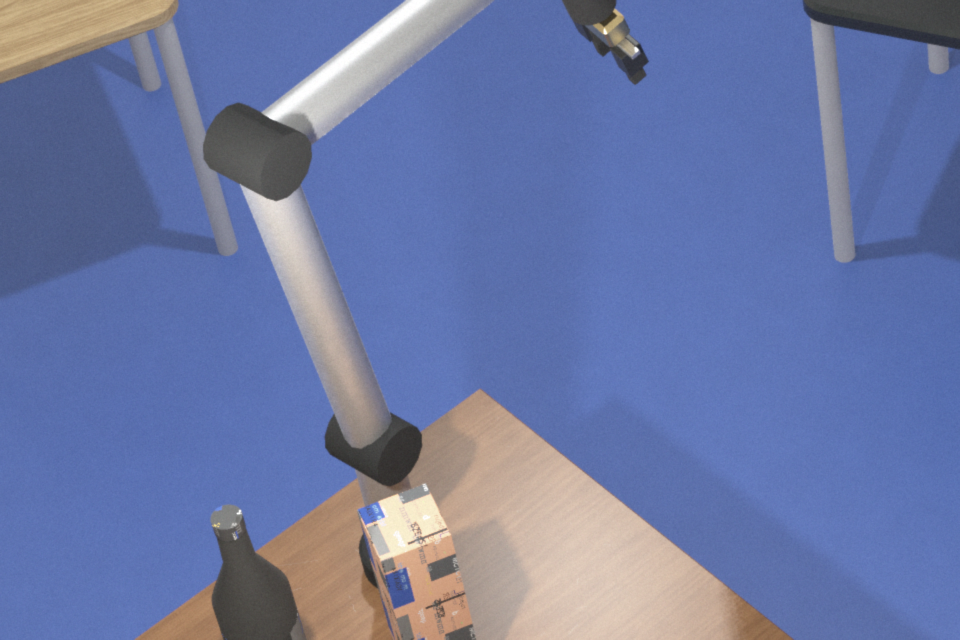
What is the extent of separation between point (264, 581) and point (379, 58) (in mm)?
512

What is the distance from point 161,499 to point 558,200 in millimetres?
709

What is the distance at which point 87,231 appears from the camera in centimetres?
467.6

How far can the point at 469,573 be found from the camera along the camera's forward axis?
3360 millimetres

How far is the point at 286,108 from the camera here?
2.914 meters

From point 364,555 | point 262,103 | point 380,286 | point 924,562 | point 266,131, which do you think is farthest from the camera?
point 262,103

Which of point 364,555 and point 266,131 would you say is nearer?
point 266,131

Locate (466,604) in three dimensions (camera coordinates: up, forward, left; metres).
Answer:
(-0.273, 3.181, 0.013)

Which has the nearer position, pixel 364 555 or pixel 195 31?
pixel 364 555

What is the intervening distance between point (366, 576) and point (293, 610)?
0.229 metres

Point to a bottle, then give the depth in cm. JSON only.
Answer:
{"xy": [250, 587], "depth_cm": 310.1}

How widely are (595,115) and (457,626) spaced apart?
160.7 cm

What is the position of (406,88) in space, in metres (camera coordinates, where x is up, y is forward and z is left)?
(0.334, 4.781, 0.106)

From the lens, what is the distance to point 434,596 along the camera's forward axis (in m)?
3.157

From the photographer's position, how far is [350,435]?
10.506 ft

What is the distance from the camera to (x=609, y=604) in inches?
130.19

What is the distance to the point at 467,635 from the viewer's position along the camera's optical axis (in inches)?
126.49

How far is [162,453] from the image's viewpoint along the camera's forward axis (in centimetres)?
436.6
